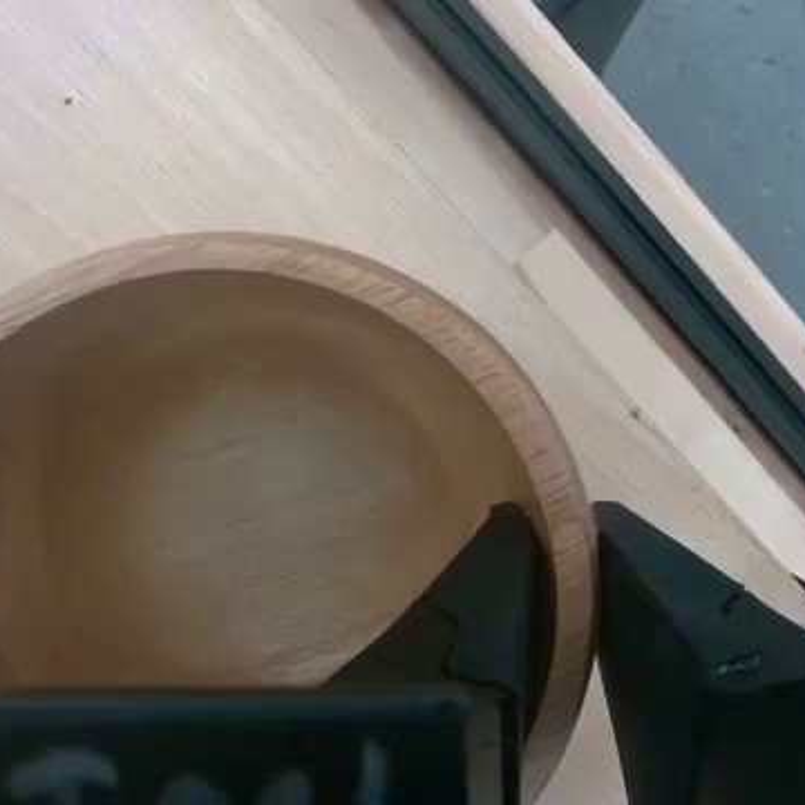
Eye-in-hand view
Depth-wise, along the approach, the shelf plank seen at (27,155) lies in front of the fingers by 54mm.
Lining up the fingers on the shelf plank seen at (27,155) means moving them 99mm to the left and 52mm up.
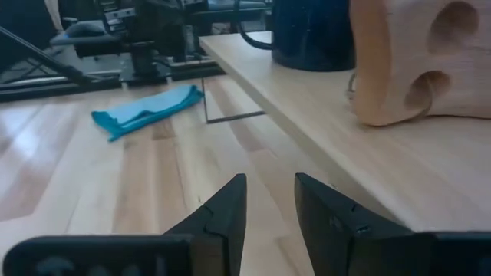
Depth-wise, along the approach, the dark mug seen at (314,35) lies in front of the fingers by 132mm.
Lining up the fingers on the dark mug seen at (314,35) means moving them 47mm to the right and 64mm up.
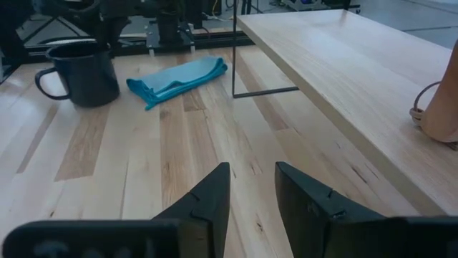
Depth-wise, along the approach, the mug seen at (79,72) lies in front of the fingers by 291mm.
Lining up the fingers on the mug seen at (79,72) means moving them 258mm to the left and 12mm up.
